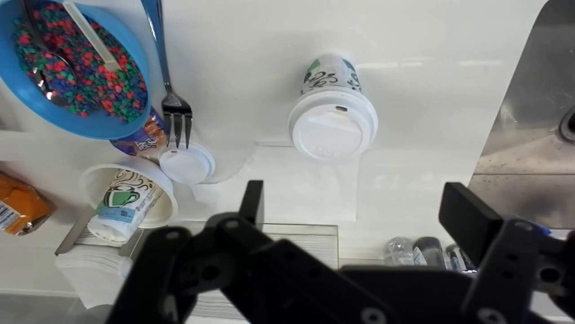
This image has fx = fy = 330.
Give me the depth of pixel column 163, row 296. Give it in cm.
8
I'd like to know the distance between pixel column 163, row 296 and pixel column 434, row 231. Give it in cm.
61
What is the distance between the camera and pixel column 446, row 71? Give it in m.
0.40
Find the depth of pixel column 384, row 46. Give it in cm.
38
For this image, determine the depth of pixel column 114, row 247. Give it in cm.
57
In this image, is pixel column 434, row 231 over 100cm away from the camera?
nope
